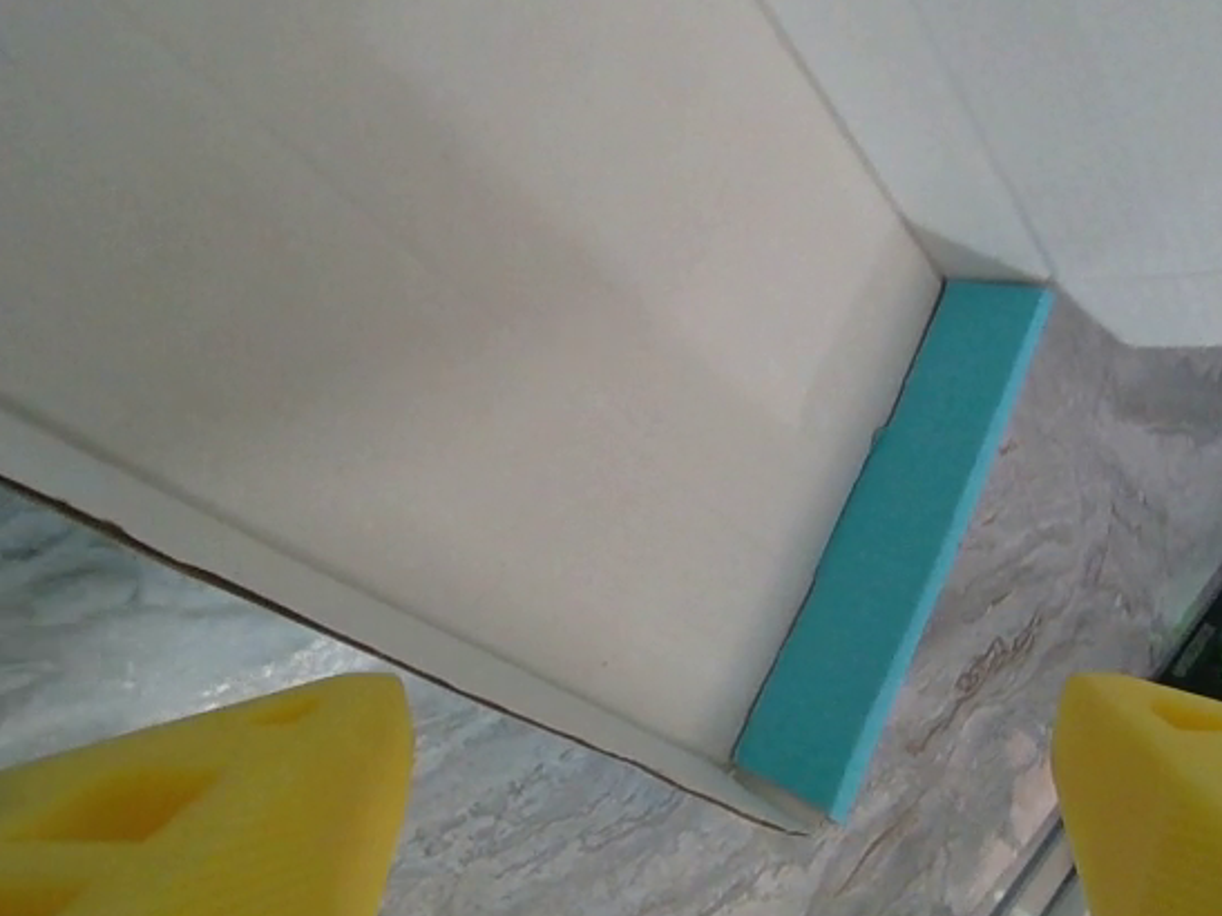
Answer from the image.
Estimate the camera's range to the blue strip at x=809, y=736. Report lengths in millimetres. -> Approximately 181 millimetres.
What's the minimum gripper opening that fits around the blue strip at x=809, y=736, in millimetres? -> About 28 millimetres.
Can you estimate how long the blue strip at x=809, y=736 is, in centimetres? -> Approximately 12.6 centimetres.
